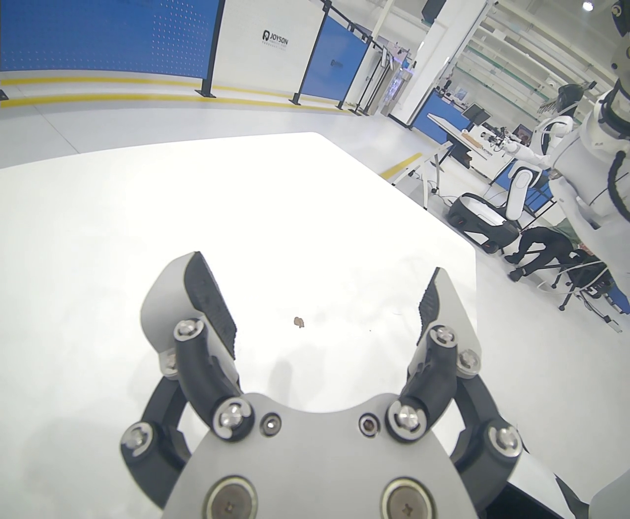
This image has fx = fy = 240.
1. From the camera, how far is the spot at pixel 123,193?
0.27 m
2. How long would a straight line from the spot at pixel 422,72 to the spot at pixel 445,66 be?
0.42 m
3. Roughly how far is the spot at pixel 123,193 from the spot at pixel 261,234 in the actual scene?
0.17 m
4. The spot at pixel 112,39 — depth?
1.35 m
